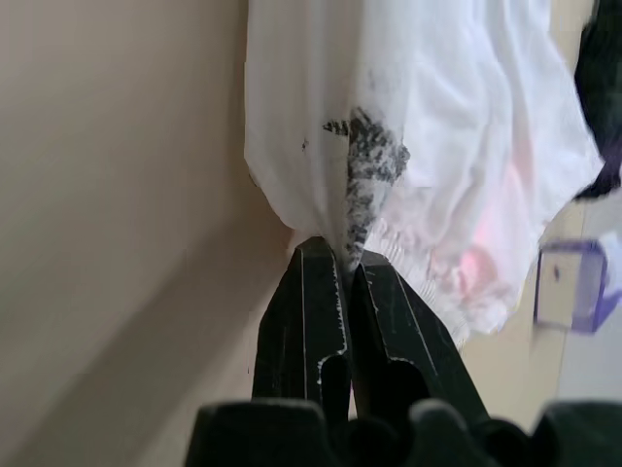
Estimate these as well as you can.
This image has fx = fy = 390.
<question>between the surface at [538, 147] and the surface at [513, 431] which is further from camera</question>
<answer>The surface at [538, 147] is the farther one.</answer>
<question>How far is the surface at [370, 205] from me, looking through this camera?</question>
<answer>Approximately 7.2 cm.</answer>
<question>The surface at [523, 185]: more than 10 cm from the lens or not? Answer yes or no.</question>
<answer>yes</answer>
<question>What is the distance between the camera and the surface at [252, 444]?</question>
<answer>It's 4.6 cm away.</answer>
